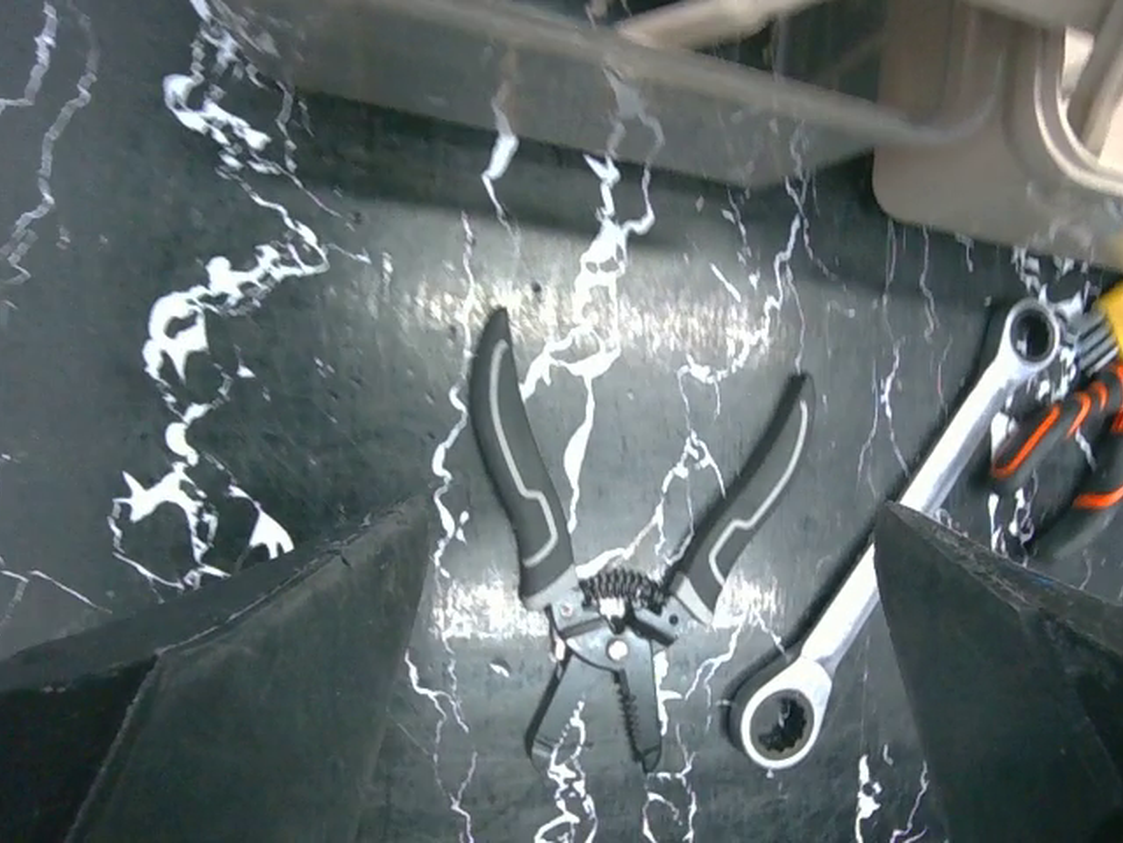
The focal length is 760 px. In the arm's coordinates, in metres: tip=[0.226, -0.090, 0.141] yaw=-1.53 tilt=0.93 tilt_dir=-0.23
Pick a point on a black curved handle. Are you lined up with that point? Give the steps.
Black curved handle: pixel (495, 404)
Going straight down, the gripper lands at: (535, 480)
Offset right in the image ≈ -0.014 m
Offset up in the image ≈ 0.026 m
Image right, in the arm's axes = (cos(yaw), sin(yaw)) = (cos(-1.53), sin(-1.53)) = (0.041, -0.999)
Image up, in the arm's axes = (-sin(yaw), cos(yaw)) = (0.999, 0.041)
Move = offset right * image right + offset up * image up = -0.014 * (0.041, -0.999) + 0.026 * (0.999, 0.041) = (0.025, 0.015) m
Goal = tip + move = (0.226, -0.090) + (0.025, 0.015) = (0.251, -0.075) m
Distance to move = sqrt(0.025^2 + 0.015^2) = 0.029 m
Lined up (within 0.02 m)? 0.029 >= 0.02, so no
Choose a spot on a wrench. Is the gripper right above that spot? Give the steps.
Wrench: pixel (785, 692)
Going straight down, the gripper lands at: (535, 480)
Offset right in the image ≈ 0.098 m
Offset up in the image ≈ -0.085 m
Image right, in the arm's axes = (cos(yaw), sin(yaw)) = (cos(-1.53), sin(-1.53)) = (0.041, -0.999)
Image up, in the arm's axes = (-sin(yaw), cos(yaw)) = (0.999, 0.041)
Move = offset right * image right + offset up * image up = 0.098 * (0.041, -0.999) + (-0.085) * (0.999, 0.041) = (-0.081, -0.101) m
Goal = tip + move = (0.226, -0.090) + (-0.081, -0.101) = (0.145, -0.191) m
Distance to move = sqrt((-0.081)^2 + (-0.101)^2) = 0.129 m
Lined up (within 0.02 m)? 0.129 >= 0.02, so no
